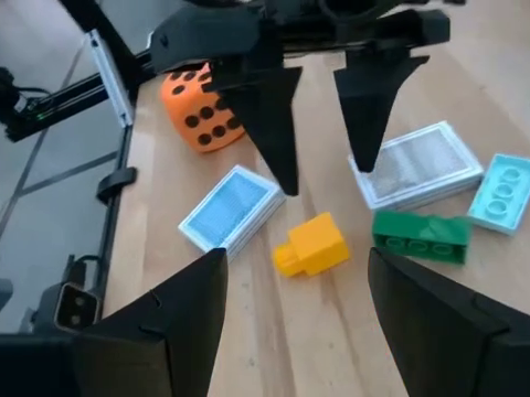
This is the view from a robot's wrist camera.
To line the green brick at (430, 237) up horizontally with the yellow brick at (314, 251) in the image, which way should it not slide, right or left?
right
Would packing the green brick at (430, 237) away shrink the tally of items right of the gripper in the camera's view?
yes
